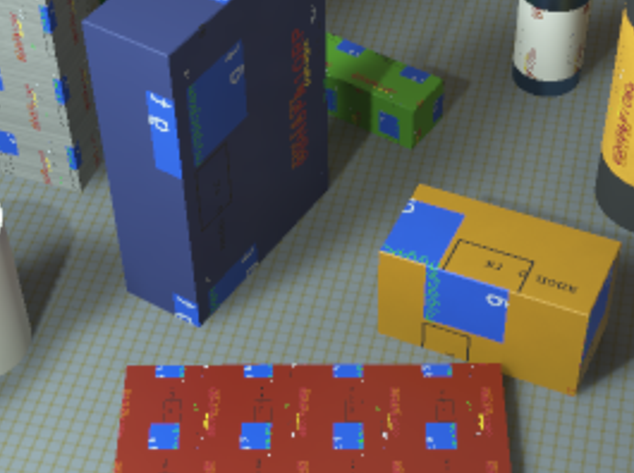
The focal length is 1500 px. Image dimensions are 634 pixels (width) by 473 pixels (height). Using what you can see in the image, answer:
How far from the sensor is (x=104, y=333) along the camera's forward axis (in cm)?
96.8

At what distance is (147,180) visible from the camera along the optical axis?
897 mm

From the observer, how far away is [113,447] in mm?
902

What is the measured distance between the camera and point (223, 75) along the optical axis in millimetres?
870

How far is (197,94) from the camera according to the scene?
853 millimetres

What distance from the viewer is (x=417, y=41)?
1174 millimetres

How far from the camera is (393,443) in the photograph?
883 mm

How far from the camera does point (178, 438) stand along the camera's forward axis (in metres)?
0.888

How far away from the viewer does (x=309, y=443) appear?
884mm
